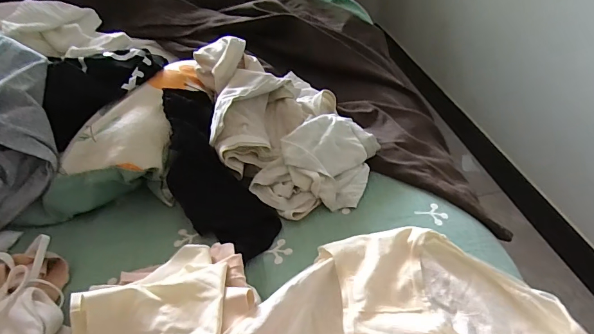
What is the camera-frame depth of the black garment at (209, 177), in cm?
47.0
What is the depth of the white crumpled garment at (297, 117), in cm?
50.3
